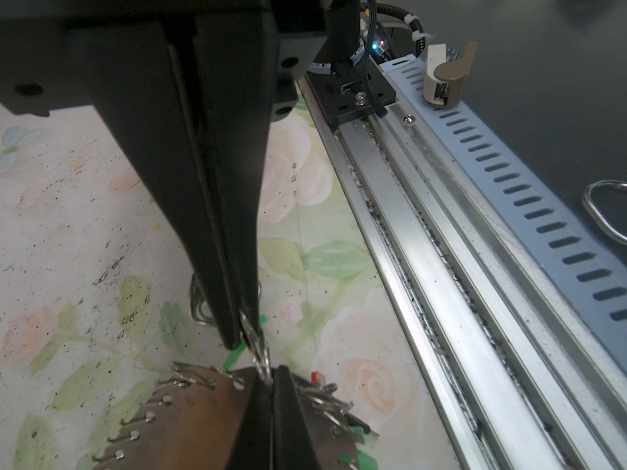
Along the camera's viewing axis, the spot at pixel (202, 190) is 68 mm out.
Along the camera's viewing axis, the spot at pixel (530, 302) is 196 mm out.
Along the camera's viewing axis, the spot at pixel (56, 334) is 214 mm out.
Along the camera's viewing axis, the spot at pixel (397, 290) is 207 mm out.
Along the camera's viewing axis, the spot at pixel (475, 217) is 228 mm out.
Along the camera's viewing axis, the spot at pixel (448, 407) is 174 mm out.
The spot at pixel (57, 254) lies at a distance from the spot at pixel (448, 407) of about 334 mm.
